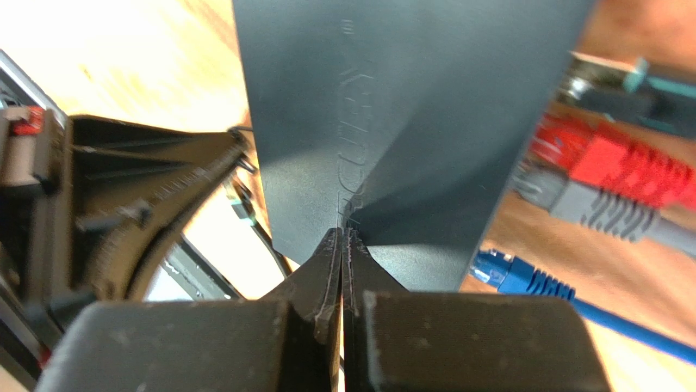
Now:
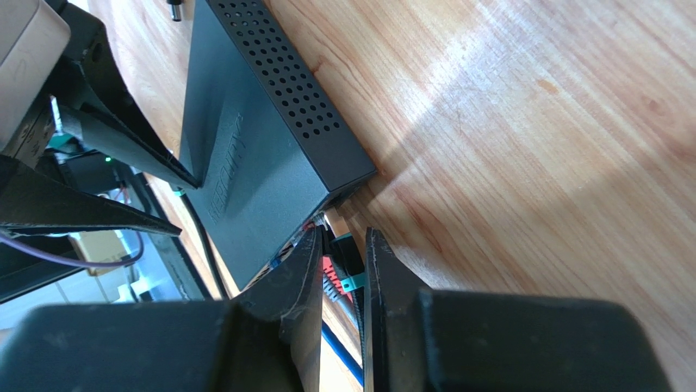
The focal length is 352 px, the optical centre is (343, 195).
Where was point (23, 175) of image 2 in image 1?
moved
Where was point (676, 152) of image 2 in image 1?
out of view
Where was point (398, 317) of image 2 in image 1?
on the gripper
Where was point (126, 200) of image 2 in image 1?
hidden
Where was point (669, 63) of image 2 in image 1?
out of view
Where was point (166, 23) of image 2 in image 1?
out of view
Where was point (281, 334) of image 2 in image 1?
on the gripper
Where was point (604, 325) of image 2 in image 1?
on the gripper
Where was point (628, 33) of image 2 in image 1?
out of view
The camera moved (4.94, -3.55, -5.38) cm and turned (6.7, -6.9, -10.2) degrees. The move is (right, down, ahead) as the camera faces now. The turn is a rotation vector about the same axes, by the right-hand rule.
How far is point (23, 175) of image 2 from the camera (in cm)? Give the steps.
In image 1: it moved, so can't triangulate
Estimated depth ~ 12.1 cm
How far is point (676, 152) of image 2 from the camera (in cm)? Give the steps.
In image 1: out of view, so can't triangulate
Estimated depth ~ 7.2 cm
